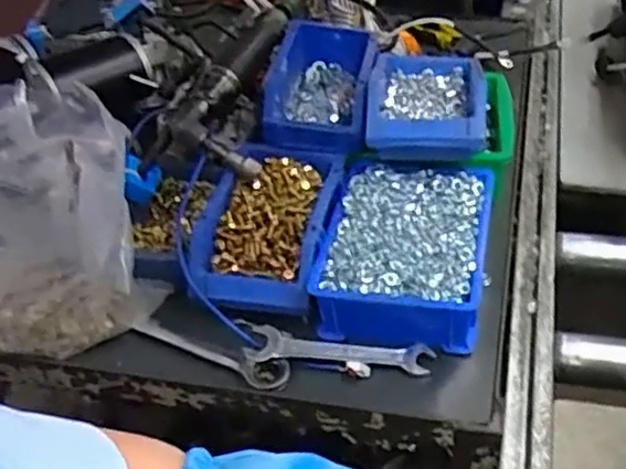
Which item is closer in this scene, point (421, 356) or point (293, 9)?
point (421, 356)

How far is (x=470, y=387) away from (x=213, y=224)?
282 mm

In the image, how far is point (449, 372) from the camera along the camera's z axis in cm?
57.5

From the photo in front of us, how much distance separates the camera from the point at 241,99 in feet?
2.54

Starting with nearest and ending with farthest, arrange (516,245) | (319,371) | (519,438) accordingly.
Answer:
1. (519,438)
2. (319,371)
3. (516,245)

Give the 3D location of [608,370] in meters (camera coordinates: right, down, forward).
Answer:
(0.274, 0.126, 0.603)

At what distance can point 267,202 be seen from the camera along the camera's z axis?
2.212 ft

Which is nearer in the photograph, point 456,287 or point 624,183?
point 456,287

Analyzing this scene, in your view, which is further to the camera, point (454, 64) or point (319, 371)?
point (454, 64)

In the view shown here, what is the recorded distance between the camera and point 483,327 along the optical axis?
23.83 inches

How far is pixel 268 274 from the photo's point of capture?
632 millimetres

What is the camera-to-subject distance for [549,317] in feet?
2.08

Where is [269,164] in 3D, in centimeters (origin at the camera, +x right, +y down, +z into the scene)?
(-4.1, -7.0, 71.5)

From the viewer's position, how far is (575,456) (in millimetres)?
515

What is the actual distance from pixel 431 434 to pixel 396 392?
4.5 cm

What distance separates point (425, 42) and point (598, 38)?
25.3 centimetres

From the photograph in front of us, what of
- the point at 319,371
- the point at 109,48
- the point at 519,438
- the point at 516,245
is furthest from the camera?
the point at 109,48

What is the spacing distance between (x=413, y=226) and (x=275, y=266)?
0.13m

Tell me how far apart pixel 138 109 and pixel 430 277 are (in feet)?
1.54

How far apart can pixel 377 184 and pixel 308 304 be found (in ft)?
0.47

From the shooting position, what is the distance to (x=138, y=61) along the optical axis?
80.5 centimetres

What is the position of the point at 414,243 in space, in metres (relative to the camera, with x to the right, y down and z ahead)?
(0.092, 0.008, 0.606)

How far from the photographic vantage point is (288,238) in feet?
2.10
